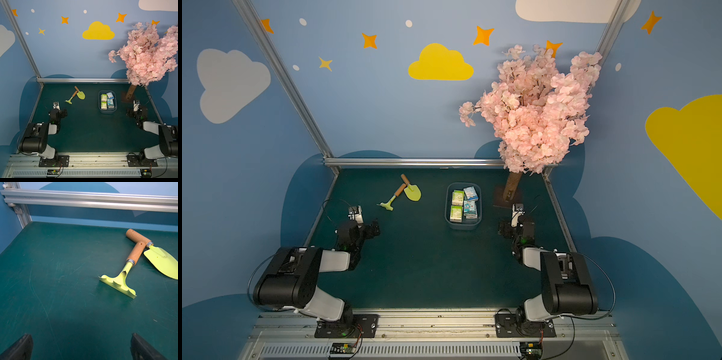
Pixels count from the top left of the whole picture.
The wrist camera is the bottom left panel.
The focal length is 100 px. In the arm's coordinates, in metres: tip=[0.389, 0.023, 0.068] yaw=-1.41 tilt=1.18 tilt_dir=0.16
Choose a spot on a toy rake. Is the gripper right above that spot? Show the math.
Toy rake: at (118, 285)
Going straight down, the gripper lands at: (81, 343)
Gap right in the picture ≈ 0.066 m
Gap up in the picture ≈ 0.082 m
Picture right, in the arm's axes = (cos(yaw), sin(yaw)) = (cos(-1.41), sin(-1.41)) = (0.160, -0.987)
Picture up, in the arm's axes = (-sin(yaw), cos(yaw)) = (0.987, 0.160)
Move = gap right × picture right + gap up × picture up = 0.066 × (0.160, -0.987) + 0.082 × (0.987, 0.160) = (0.091, -0.052) m
Target = tip + move = (0.389, 0.023) + (0.091, -0.052) = (0.480, -0.029) m
Length of the move = √(0.091² + (-0.052)²) = 0.105 m
Lined up (within 0.02 m)? 0.105 ≥ 0.02, so no
